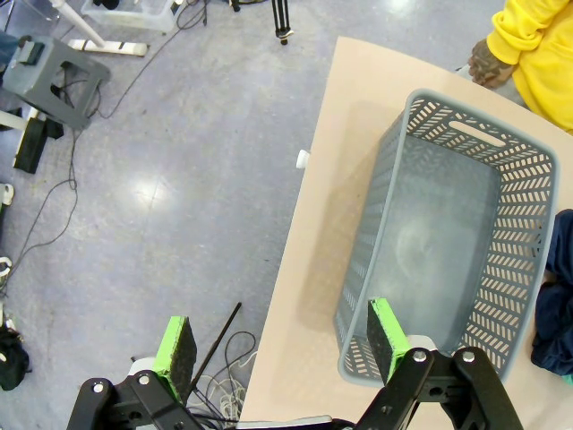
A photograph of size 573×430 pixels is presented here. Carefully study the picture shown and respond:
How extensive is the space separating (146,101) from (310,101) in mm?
734

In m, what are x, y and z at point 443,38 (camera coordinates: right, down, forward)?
(0.786, -0.892, 1.294)

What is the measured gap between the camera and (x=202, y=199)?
1304 millimetres

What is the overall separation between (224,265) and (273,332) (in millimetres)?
914

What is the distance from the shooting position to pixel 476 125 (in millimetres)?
311

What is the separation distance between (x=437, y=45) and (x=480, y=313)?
141.0cm

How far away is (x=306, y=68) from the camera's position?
1.299 meters

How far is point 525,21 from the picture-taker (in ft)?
1.277

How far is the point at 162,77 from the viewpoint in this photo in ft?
4.304

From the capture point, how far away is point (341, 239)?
1.369 ft

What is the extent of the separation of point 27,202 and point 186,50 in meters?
1.132

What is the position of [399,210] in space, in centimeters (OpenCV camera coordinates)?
(15.2, -1.0, 41.1)

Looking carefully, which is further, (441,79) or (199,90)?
(199,90)

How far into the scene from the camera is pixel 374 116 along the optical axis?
417mm

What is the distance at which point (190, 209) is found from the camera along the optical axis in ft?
4.279

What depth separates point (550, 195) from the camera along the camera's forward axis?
29.7cm

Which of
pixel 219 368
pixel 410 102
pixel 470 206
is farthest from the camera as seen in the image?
pixel 219 368

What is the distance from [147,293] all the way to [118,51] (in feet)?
3.793

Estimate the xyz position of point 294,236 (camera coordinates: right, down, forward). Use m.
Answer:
(0.012, 0.024, 0.417)

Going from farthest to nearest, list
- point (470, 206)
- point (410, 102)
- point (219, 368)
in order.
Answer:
point (219, 368), point (470, 206), point (410, 102)

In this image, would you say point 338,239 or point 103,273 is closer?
point 338,239

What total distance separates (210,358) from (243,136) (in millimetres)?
941
